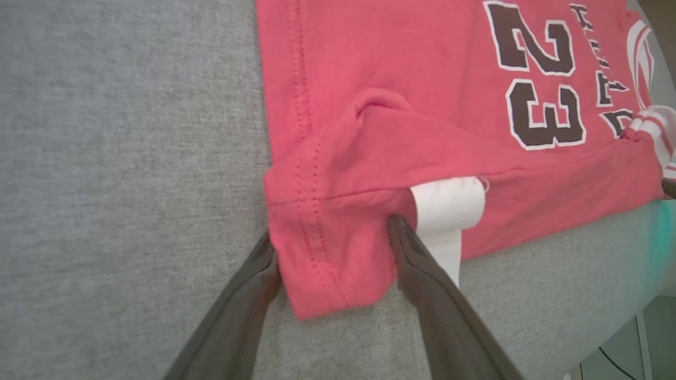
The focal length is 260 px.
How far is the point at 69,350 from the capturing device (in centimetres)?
7.0

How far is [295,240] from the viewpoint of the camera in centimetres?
8.8

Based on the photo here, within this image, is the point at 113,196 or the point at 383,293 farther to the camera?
the point at 383,293

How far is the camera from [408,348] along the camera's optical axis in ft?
0.387

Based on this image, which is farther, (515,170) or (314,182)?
(515,170)

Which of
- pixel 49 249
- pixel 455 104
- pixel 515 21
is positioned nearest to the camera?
pixel 49 249

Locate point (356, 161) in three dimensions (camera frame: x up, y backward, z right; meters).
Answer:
(0.014, -0.092, 0.007)

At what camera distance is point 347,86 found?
0.103 meters

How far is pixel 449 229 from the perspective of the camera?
10.1 centimetres

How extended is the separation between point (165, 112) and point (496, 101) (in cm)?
15.7

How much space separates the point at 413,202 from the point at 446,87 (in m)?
0.064

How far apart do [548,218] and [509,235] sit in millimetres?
31

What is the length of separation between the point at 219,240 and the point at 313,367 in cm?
6.1

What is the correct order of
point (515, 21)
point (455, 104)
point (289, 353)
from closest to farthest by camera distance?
point (289, 353)
point (455, 104)
point (515, 21)

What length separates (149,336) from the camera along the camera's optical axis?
78 mm

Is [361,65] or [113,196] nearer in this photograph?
[113,196]

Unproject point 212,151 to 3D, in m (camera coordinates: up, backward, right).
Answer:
(0.017, -0.087, -0.042)

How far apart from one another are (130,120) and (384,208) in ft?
0.294

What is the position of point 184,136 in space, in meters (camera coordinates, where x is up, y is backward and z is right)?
(0.021, -0.084, -0.050)

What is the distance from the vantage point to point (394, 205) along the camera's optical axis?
3.88 inches

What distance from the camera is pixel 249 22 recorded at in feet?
0.312

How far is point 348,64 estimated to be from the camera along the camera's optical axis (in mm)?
104

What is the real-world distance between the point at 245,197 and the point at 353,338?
0.072 metres
